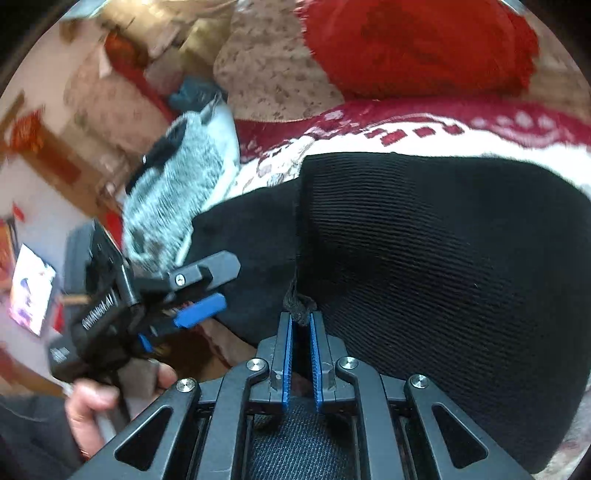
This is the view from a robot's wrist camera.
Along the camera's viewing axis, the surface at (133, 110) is 73.6 centimeters out.
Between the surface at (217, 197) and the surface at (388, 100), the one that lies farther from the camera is the surface at (217, 197).
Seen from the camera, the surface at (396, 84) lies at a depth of 24.7 centimeters.
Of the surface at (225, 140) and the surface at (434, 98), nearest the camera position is the surface at (434, 98).
